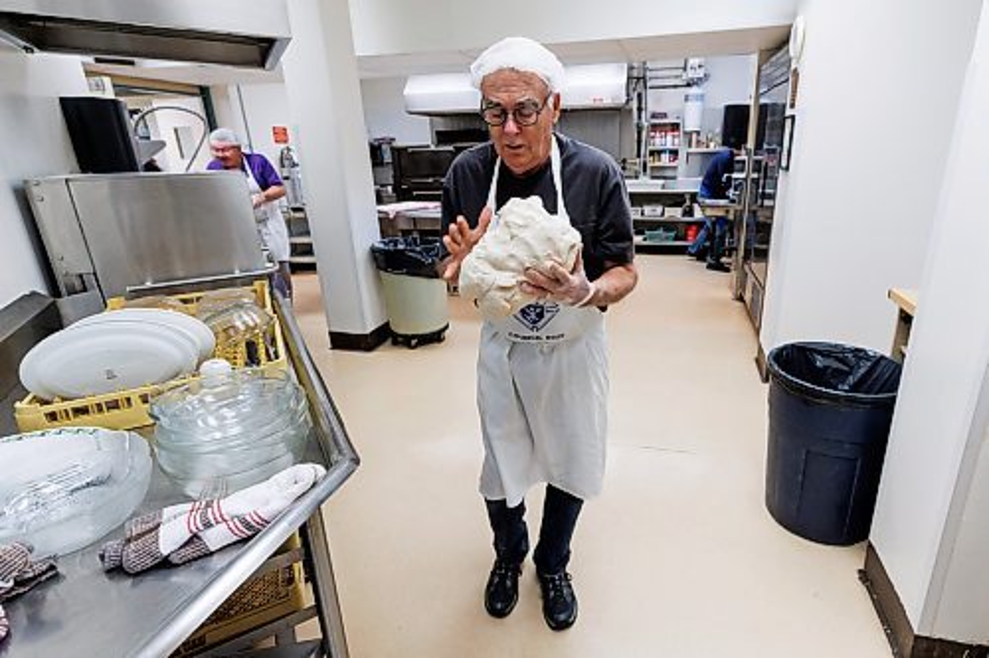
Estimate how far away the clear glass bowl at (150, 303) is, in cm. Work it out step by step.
Edges: (127, 300), (185, 305)
Actual size ~ 17.8 cm
Size in the image = sqrt((185 - 127)**2 + (305 - 300)**2) = 58 px
Focal length ~ 540 px
Distance from the camera = focal length * actual size / size in the image = 540 * 17.8 / 58 = 165.7 cm
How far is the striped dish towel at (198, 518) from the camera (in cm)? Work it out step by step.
Edges: (102, 547), (325, 474)
Actual size ~ 30.7 cm
Size in the image = sqrt((325 - 102)**2 + (547 - 474)**2) = 235 px
Distance from the camera = focal length * actual size / size in the image = 540 * 30.7 / 235 = 70.5 cm
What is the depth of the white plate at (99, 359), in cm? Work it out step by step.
Edges: (19, 371), (193, 342)
Actual size ~ 34.9 cm
Size in the image = sqrt((193 - 19)**2 + (371 - 342)**2) = 176 px
Distance from the camera = focal length * actual size / size in the image = 540 * 34.9 / 176 = 107.1 cm
